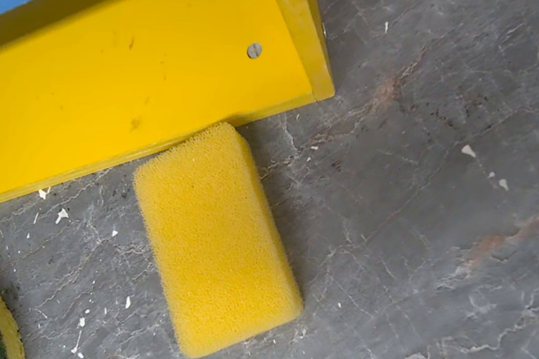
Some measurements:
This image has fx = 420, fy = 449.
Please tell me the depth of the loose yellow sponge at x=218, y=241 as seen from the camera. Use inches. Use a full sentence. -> The loose yellow sponge at x=218, y=241 is at a depth of 9.2 in.
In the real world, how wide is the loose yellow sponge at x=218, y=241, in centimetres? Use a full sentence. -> To grasp the loose yellow sponge at x=218, y=241, the gripper must open about 7.3 cm.
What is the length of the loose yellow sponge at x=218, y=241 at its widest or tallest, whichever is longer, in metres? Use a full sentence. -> In real life, the loose yellow sponge at x=218, y=241 is about 0.112 m long.
